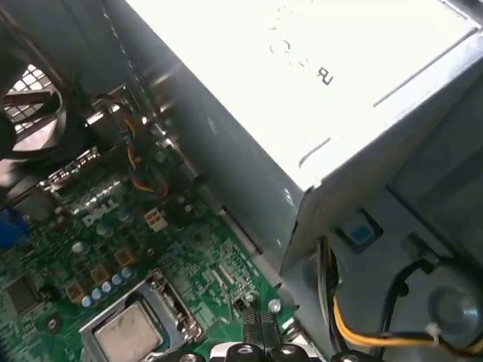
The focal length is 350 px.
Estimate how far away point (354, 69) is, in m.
0.10
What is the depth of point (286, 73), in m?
0.10
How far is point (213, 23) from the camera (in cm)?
11.2
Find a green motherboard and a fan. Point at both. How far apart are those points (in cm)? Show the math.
Green motherboard: pixel (111, 231), depth ≈ 23.8 cm
Fan: pixel (13, 164), depth ≈ 20.1 cm
Offset in the image plane ≈ 6.2 cm
Depth offset = 23.8 − 20.1 = 3.7 cm
Distance = √(offset in the image plane² + depth offset²) = √(6.2² + 3.7²) = 7.2 cm
